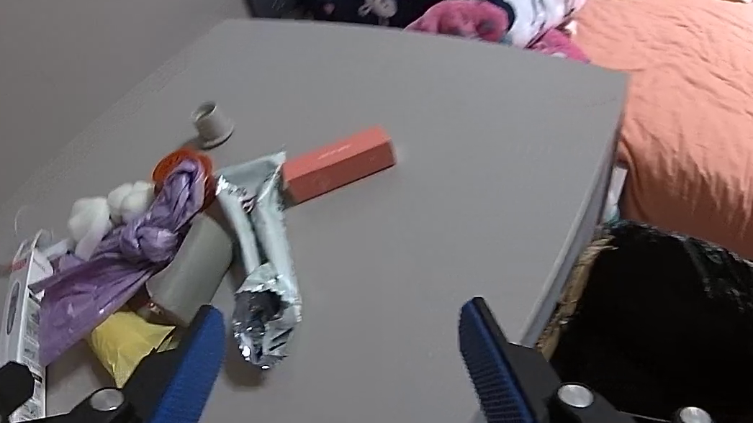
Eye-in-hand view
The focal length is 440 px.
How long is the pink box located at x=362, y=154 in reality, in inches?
around 2.6 inches
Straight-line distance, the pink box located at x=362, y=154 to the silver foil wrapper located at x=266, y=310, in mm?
around 112 millimetres
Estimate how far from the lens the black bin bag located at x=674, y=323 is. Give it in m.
around 0.282 metres
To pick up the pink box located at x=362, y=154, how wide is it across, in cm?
around 2.6 centimetres
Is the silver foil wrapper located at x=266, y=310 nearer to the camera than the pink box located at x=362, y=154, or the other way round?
the silver foil wrapper
